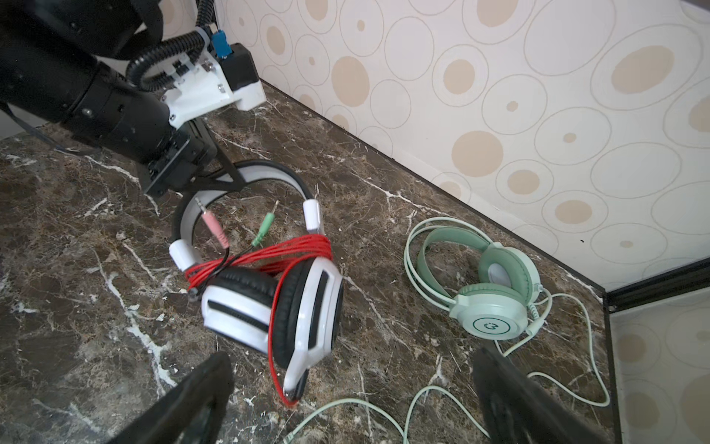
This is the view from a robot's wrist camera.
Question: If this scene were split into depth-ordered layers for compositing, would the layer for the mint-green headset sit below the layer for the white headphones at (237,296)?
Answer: Yes.

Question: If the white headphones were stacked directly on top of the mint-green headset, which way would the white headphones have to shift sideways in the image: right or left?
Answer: Right.

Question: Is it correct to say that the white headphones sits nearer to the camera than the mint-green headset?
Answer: Yes.

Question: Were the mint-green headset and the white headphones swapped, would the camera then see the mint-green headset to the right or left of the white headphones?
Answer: Left.

